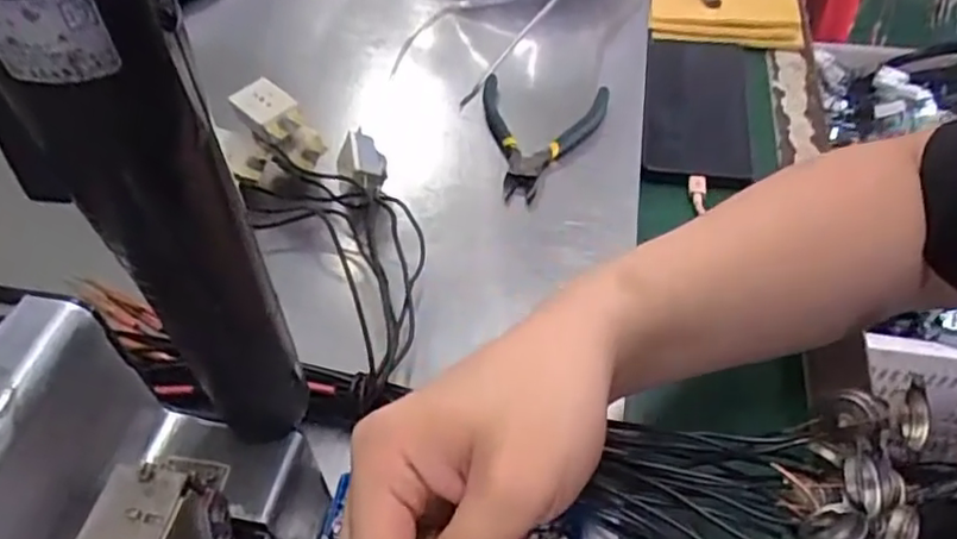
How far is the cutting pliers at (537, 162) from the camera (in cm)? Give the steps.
Opposite edges: (606, 87), (506, 202)
True size across the line of sight ≈ 10.4 cm
Size in the image = sqrt((606 - 506)^2 + (202 - 87)^2) = 152 px
Focal length ≈ 740 px
Distance from the camera = focal length * true size / size in the image = 740 * 10.4 / 152 = 50.6 cm
